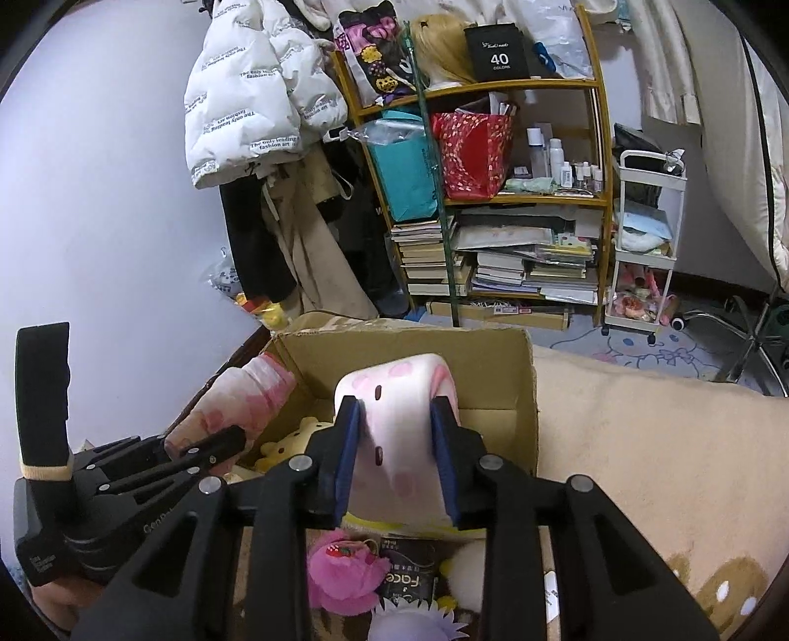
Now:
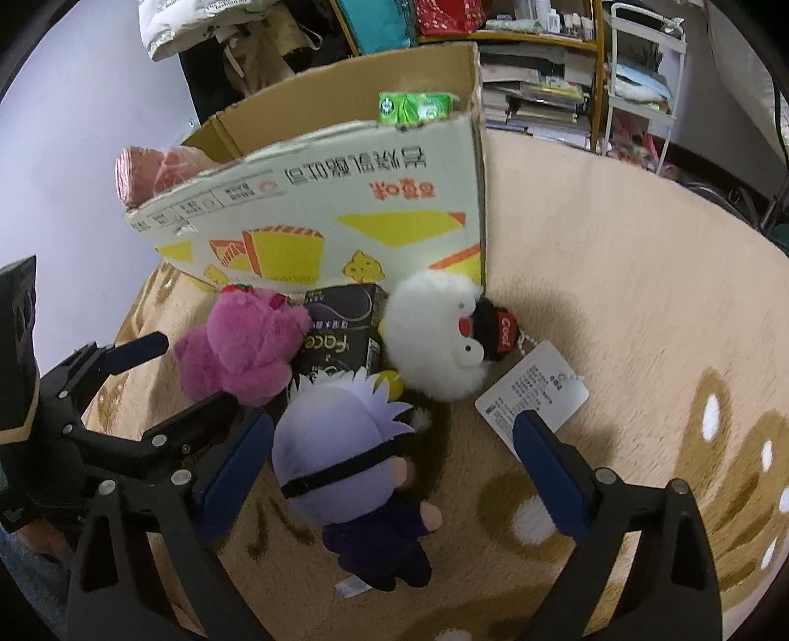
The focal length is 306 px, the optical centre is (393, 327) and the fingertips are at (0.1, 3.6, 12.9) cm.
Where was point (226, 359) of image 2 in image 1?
[331, 592]
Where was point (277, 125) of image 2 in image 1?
[340, 361]
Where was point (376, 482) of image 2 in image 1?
out of view
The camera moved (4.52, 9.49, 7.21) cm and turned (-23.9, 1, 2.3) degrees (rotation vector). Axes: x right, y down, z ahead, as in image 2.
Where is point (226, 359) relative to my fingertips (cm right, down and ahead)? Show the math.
In image 1: (331, 592)
Lens distortion: large, but it has little effect on this depth
Without the rotation = (331, 592) rotated by (23.9, -1, -2.3) degrees = (345, 423)
Disparity in x = 345 - 226 = 119 px
Pixels from centre = 345 - 393 = -48 px
Depth = (focal length × move right - pixels from centre × move ahead) / disparity = (306 × 4.52 - (-48) × 7.21) / 119 = (1383.12 - (-346.08)) / 119 = 1729.2 / 119 = 14.5 cm
Right of the camera ≈ -8.9 cm
Down from the camera ≈ 1.7 cm
From the fingertips = (right, down, depth) - fingertips = (-8.9, 1.7, 14.5) - (0.1, 3.6, 12.9) = (-9.0, -1.9, 1.6) cm
Between the fingers? no
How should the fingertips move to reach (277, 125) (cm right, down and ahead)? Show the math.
In image 1: (340, 361)
Lens distortion: too large to triangulate
Depth by eye ≈ 21.8 cm
Right of the camera ≈ -10.5 cm
Down from the camera ≈ -18.2 cm
From the fingertips = (right, down, depth) - fingertips = (-10.5, -18.2, 21.8) - (0.1, 3.6, 12.9) = (-10.6, -21.8, 8.9) cm
Between the fingers? no
